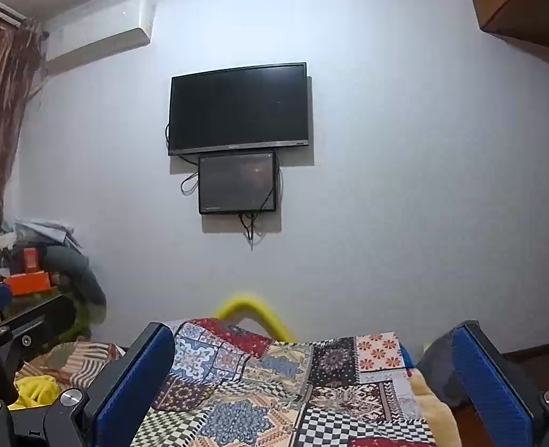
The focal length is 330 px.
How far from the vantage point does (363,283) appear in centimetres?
158.6

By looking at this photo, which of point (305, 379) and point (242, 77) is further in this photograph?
point (242, 77)

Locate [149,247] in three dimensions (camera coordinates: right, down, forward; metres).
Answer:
(-0.691, 0.128, 1.723)

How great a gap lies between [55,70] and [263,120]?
5.449ft

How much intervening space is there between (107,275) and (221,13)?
1658 mm

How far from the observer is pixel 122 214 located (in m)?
1.736

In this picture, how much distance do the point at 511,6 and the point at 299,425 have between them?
1981 mm

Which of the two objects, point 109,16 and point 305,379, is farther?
point 109,16

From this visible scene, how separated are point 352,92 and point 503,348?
1.702 m

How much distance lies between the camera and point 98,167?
1.750 metres

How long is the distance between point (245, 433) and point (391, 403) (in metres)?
0.352

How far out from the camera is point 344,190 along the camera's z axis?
157.9 cm

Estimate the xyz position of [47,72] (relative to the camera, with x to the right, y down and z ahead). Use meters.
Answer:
(-1.679, -1.094, 1.795)

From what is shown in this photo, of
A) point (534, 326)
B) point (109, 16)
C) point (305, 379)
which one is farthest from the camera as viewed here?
point (109, 16)

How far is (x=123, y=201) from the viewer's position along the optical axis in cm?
173.4

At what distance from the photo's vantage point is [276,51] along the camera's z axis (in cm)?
159.4

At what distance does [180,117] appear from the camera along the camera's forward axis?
159.7cm

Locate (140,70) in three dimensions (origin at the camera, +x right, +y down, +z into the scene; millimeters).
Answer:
(-816, -905, 1701)

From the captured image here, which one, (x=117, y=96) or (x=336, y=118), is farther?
(x=117, y=96)

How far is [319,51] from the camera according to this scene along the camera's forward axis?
1.565m

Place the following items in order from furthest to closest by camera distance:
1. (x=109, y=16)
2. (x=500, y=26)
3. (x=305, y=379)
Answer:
(x=109, y=16) → (x=500, y=26) → (x=305, y=379)

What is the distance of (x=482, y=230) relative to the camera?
1492 mm

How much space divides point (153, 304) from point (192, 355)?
1033 mm
